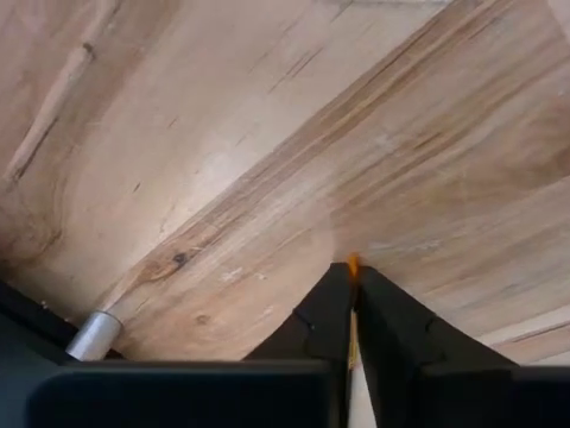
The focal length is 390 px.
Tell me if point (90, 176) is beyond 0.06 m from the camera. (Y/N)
Y.
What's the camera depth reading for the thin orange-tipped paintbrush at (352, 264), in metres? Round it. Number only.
0.10
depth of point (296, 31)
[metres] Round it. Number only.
0.07
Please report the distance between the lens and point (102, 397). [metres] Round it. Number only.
0.04
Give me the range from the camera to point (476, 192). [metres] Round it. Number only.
0.07
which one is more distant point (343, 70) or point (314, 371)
point (343, 70)
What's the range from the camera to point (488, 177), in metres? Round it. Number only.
0.07
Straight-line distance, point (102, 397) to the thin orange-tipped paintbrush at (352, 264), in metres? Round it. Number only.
0.07
